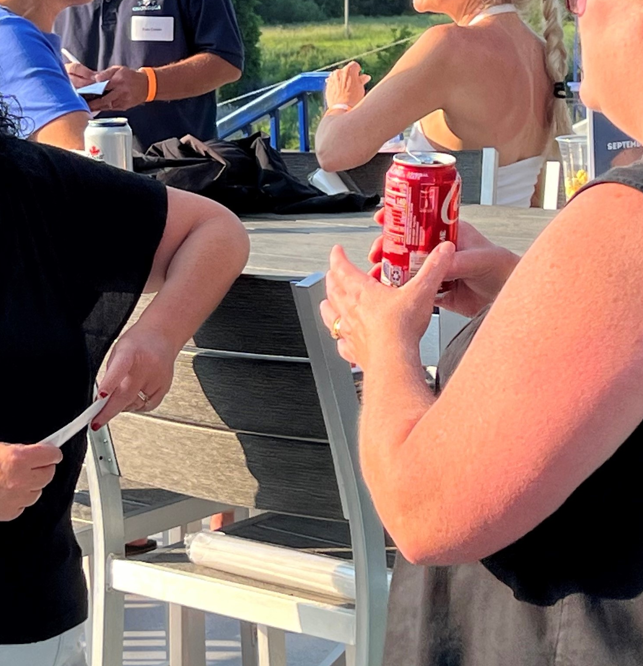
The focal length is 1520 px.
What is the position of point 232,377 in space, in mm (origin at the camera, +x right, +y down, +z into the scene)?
(-119, 59, 2033)

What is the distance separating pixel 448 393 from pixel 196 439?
95 centimetres

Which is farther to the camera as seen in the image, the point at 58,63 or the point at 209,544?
the point at 58,63

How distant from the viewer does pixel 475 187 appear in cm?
360

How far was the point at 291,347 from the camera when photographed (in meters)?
1.96

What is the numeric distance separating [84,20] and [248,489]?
9.70ft

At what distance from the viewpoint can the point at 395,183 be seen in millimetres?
1557

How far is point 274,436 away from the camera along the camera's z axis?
2014 millimetres

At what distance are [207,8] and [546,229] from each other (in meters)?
3.68

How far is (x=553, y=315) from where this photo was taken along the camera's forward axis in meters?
1.09

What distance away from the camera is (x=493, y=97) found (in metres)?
3.66

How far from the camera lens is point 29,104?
2947 millimetres

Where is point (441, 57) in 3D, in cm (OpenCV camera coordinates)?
(28, -65, 358)

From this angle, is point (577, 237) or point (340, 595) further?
point (340, 595)

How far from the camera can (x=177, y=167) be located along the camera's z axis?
269 cm

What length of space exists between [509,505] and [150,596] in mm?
1156

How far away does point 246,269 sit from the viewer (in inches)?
79.4

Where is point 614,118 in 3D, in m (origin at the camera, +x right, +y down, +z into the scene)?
(0.25, -0.19, 1.32)

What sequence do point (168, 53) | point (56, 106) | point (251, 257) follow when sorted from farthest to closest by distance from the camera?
point (168, 53) → point (56, 106) → point (251, 257)

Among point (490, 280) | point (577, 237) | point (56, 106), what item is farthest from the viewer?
point (56, 106)

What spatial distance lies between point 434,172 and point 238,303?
54 cm

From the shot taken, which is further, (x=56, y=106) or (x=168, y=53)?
(x=168, y=53)

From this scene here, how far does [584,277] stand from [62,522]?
1.04 meters
